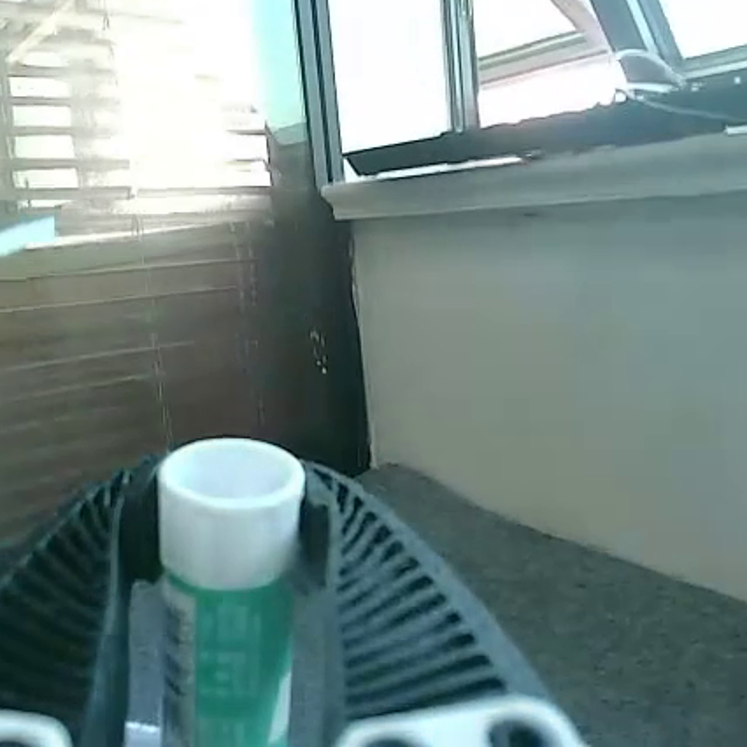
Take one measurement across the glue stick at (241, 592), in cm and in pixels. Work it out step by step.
Actual size ≈ 1.8 cm
Edge pixels: (163, 592), (291, 592)
Size in pixels = 291 − 163 = 128 px
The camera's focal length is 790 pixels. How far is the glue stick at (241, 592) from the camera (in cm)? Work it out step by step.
Distance = focal length × actual size ÷ size in pixels = 790 × 1.8 ÷ 128 = 11.1 cm
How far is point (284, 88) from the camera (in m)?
0.70
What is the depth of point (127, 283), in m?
0.66
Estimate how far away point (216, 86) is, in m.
0.69
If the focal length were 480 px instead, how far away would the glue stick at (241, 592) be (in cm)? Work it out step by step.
Distance = focal length × actual size ÷ size in pixels = 480 × 1.8 ÷ 128 = 6.8 cm
